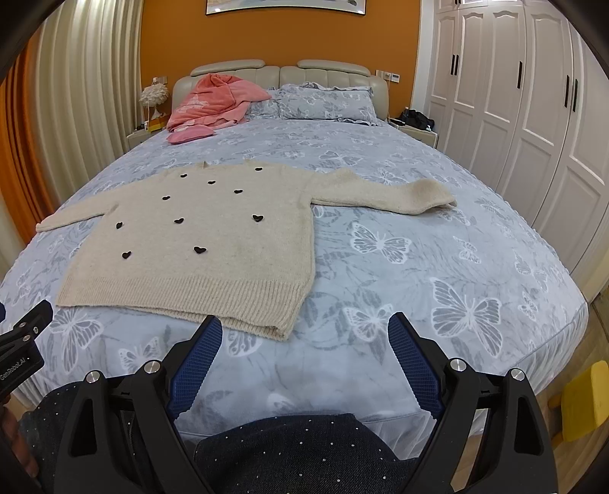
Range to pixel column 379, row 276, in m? 0.303
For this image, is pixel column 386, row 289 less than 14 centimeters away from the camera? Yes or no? no
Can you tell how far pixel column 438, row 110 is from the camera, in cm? 165.2
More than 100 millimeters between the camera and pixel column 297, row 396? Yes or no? yes
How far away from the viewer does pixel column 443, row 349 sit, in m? 0.215
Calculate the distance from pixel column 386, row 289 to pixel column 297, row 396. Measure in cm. 17.3
